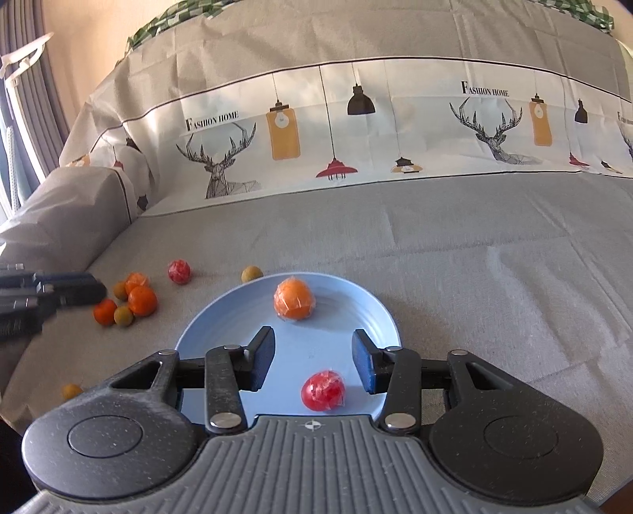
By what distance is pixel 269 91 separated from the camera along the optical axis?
0.54 m

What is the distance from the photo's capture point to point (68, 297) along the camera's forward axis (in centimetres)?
14.8

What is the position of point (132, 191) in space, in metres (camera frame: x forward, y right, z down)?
(0.516, -0.367, -0.150)

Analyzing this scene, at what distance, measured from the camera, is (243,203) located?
52.5 centimetres

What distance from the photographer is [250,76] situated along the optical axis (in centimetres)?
52.3

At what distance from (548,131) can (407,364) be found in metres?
0.75

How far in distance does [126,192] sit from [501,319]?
25.20 inches

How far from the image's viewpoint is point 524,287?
26.2cm

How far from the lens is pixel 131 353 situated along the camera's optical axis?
0.924 ft

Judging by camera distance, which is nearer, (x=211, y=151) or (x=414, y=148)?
(x=414, y=148)

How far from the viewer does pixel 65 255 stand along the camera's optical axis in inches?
14.00

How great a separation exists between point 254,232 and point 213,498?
42.2cm

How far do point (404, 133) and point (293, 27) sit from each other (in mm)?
328

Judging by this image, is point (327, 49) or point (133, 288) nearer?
point (133, 288)

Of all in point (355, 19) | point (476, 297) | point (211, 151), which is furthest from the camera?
point (211, 151)

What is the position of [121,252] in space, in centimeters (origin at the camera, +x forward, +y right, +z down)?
(45.5, -34.2, -2.3)

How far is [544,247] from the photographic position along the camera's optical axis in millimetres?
300

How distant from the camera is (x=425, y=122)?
0.54m

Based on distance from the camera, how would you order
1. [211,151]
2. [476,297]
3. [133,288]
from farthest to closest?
[211,151] > [133,288] > [476,297]

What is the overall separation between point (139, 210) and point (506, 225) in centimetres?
69.5

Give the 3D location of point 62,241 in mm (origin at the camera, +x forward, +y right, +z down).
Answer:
(351, -400, -38)

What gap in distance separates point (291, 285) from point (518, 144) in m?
0.62
